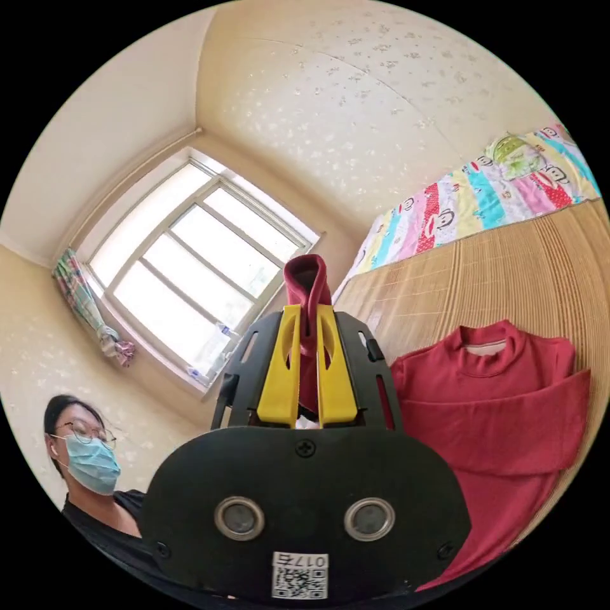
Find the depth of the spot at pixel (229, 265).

1.66 m

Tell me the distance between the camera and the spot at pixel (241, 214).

1.74 m

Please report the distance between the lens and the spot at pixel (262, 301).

1.68 m

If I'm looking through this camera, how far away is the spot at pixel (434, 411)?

0.28 m

